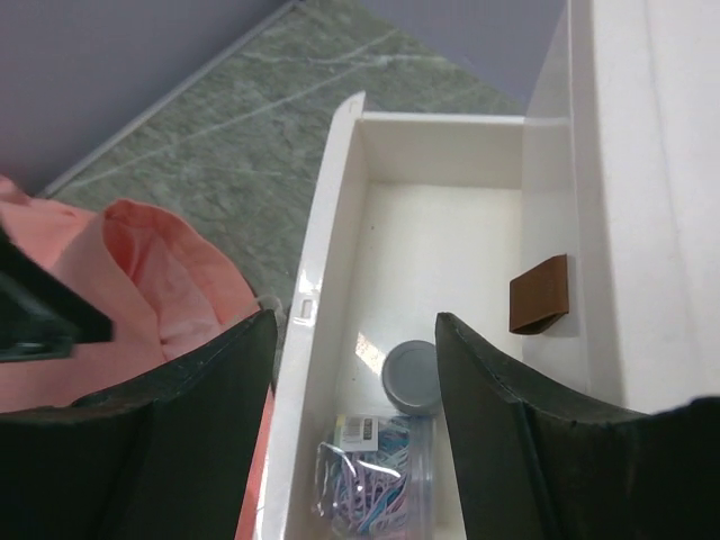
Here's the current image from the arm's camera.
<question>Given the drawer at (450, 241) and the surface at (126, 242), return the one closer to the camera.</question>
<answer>The drawer at (450, 241), it seems.</answer>
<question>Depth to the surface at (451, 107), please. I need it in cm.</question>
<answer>43.6 cm from the camera.</answer>
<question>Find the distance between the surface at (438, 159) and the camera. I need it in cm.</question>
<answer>Around 28.1 cm.</answer>
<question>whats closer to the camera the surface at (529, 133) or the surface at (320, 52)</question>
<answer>The surface at (529, 133) sits closer.</answer>
